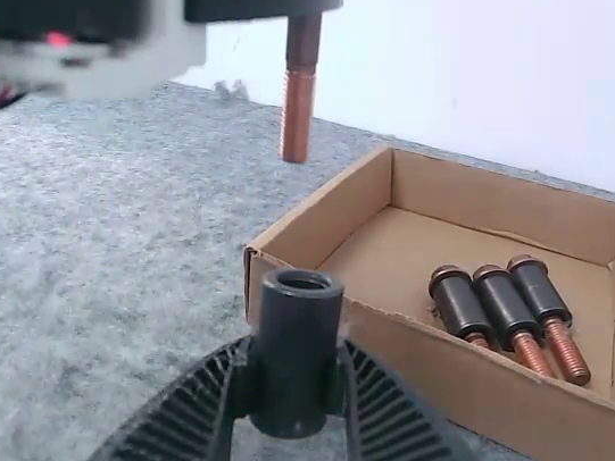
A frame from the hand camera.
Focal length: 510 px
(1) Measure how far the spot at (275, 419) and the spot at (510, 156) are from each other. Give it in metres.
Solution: 0.485 metres
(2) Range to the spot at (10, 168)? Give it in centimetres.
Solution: 41.9 centimetres
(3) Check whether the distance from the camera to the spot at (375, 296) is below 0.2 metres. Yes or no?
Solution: no
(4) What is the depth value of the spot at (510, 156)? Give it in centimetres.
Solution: 53.6 centimetres
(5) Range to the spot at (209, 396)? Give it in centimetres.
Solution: 10.7 centimetres
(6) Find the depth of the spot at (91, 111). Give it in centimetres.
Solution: 54.6 centimetres
